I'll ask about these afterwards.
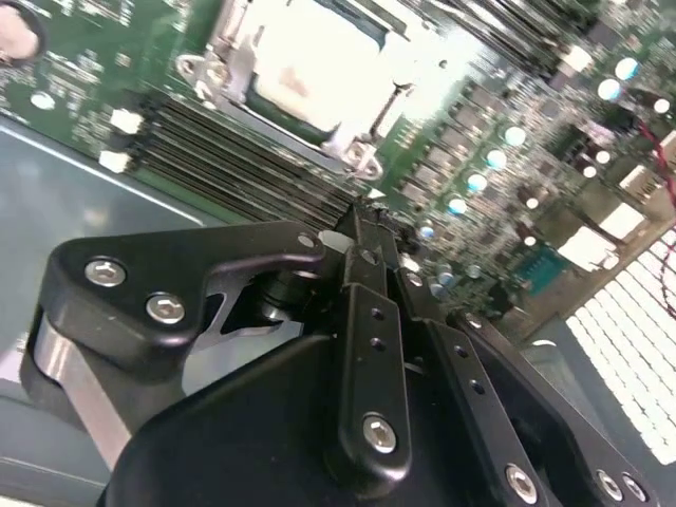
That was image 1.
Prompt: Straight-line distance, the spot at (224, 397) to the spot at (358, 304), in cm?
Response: A string stretched from the spot at (224, 397) to the spot at (358, 304) would measure 3.7 cm.

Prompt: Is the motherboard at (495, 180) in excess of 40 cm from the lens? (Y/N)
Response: N

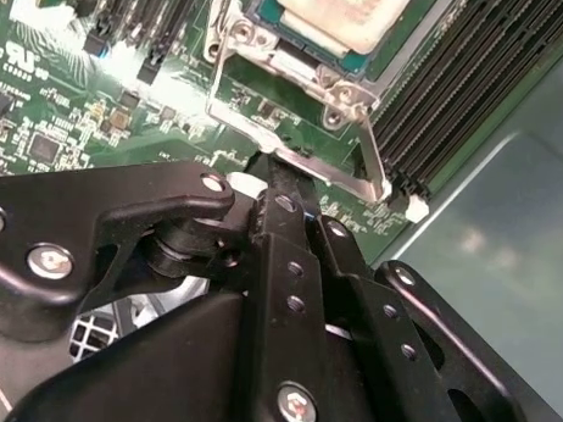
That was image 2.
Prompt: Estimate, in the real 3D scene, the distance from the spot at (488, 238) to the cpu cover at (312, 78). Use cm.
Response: Between the spot at (488, 238) and the cpu cover at (312, 78), the distance is 9.2 cm.

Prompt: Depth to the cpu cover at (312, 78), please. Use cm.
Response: Along the camera's viewing axis, the cpu cover at (312, 78) is 18.8 cm out.

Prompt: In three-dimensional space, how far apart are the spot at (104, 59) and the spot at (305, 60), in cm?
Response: The segment joining the spot at (104, 59) and the spot at (305, 60) has a length of 7.4 cm.

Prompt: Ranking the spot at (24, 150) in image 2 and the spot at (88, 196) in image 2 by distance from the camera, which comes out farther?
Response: Comparing how far the spot at (24, 150) in image 2 and the spot at (88, 196) in image 2 are from the camera, the farther is the spot at (24, 150) in image 2.

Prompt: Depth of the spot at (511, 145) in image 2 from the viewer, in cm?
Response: Relative to the camera, the spot at (511, 145) in image 2 sits at a depth of 20.3 cm.

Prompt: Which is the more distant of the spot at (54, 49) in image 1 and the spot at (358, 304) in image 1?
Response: Of the spot at (54, 49) in image 1 and the spot at (358, 304) in image 1, the camera is farther from the spot at (54, 49) in image 1.

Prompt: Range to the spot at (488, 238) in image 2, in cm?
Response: Seen from the camera, the spot at (488, 238) in image 2 lies at a depth of 19.4 cm.

